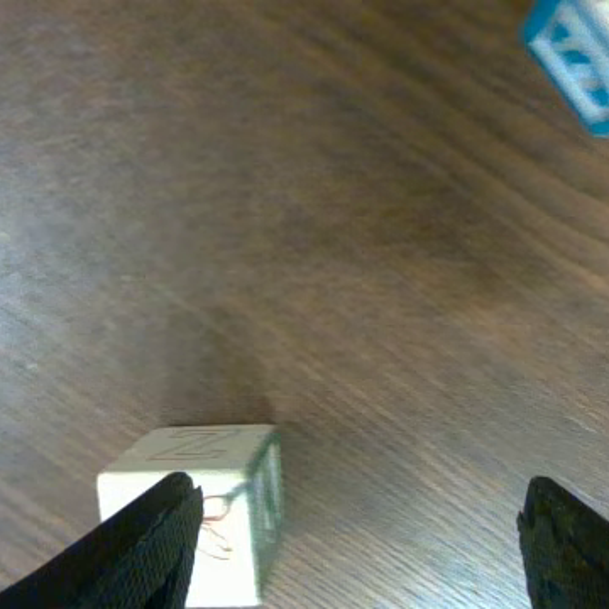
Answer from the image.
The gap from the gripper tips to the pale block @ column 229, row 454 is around 3.7 centimetres.
